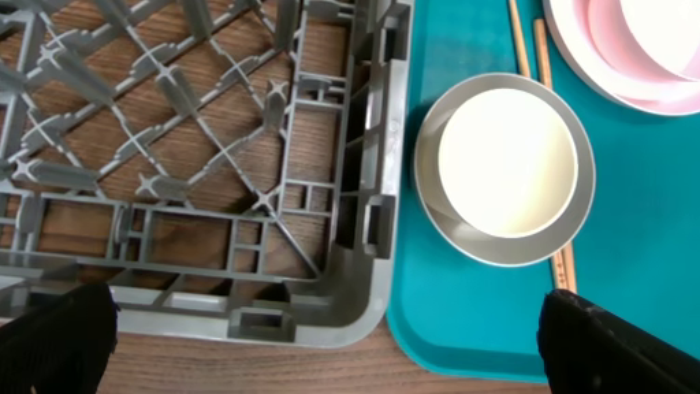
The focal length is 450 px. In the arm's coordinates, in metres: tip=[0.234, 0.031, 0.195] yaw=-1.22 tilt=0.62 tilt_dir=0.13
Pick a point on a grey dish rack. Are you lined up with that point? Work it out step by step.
Grey dish rack: at (301, 298)
Going straight down, the gripper lands at: (279, 244)
Error right in the picture ≈ 0.010 m
Error up in the picture ≈ -0.026 m
Picture right, in the arm's axes = (cos(yaw), sin(yaw)) = (cos(-1.22), sin(-1.22)) = (0.344, -0.939)
Picture up, in the arm's axes = (-sin(yaw), cos(yaw)) = (0.939, 0.344)
Move = error right × picture right + error up × picture up = 0.010 × (0.344, -0.939) + (-0.026) × (0.939, 0.344) = (-0.021, -0.018) m
New position = tip + move = (0.234, 0.031) + (-0.021, -0.018) = (0.213, 0.013) m
Distance to move = √((-0.021)² + (-0.018)²) = 0.028 m
Lined up (within 0.02 m)? 0.028 ≥ 0.02, so no
